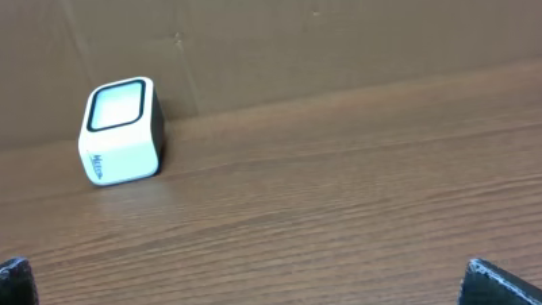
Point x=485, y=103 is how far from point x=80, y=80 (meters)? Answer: About 0.546 meters
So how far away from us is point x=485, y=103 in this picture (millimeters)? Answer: About 513 millimeters
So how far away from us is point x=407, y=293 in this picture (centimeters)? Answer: About 31.1 centimeters
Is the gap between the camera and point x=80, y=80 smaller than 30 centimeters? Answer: No
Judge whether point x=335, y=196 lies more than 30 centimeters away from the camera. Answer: Yes
